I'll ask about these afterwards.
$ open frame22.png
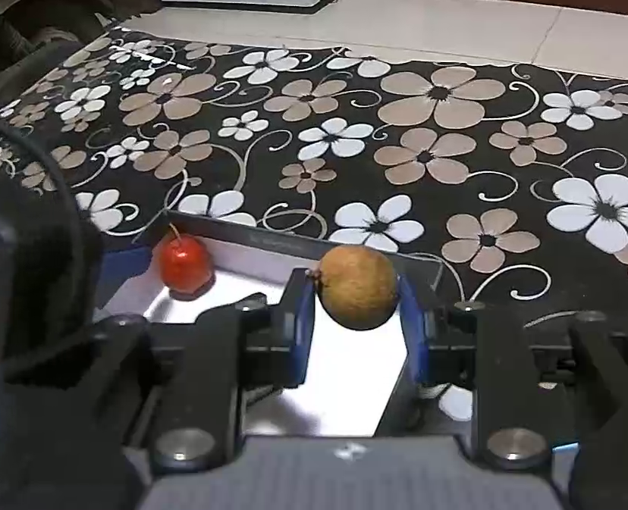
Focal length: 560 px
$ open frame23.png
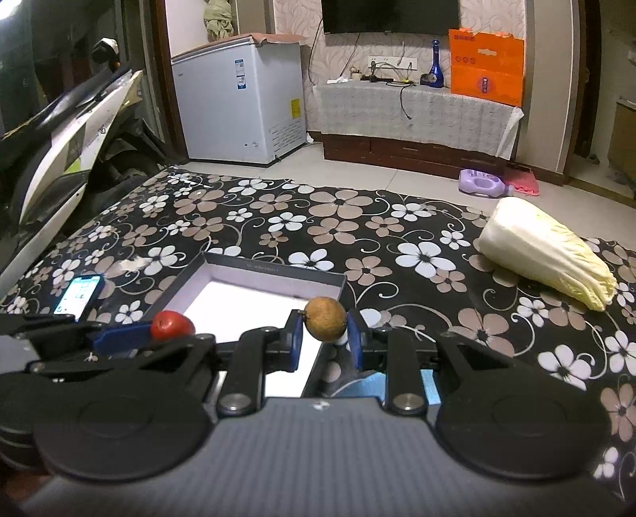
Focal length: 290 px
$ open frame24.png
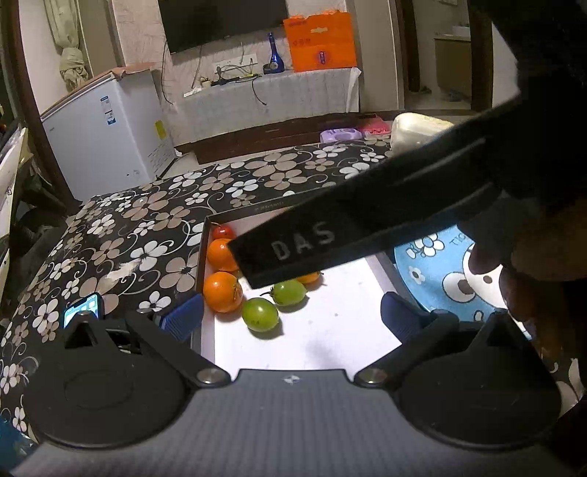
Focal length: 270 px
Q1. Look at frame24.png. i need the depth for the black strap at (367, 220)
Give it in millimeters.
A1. roughly 69 millimeters

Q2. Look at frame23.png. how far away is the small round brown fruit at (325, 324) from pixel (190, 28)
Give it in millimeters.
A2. roughly 2587 millimeters

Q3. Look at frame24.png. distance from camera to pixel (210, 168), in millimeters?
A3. roughly 570 millimeters

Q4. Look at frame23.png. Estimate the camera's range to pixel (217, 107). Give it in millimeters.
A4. roughly 1760 millimeters

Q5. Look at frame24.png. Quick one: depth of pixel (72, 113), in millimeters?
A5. roughly 1291 millimeters

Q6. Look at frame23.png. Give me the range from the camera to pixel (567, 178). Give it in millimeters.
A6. roughly 1541 millimeters

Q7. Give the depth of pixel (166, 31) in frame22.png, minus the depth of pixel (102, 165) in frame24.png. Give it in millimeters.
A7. 380 millimeters

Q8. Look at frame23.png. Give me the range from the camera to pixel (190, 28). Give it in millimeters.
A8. roughly 1707 millimeters

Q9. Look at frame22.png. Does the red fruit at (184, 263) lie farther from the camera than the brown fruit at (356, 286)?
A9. yes

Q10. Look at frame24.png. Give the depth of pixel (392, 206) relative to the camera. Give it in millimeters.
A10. roughly 64 millimeters

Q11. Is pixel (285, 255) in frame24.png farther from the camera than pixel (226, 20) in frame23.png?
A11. no

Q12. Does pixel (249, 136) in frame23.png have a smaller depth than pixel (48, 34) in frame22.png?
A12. no

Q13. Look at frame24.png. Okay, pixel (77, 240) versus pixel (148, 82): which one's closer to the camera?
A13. pixel (77, 240)

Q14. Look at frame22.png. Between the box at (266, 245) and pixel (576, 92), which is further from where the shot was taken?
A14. pixel (576, 92)

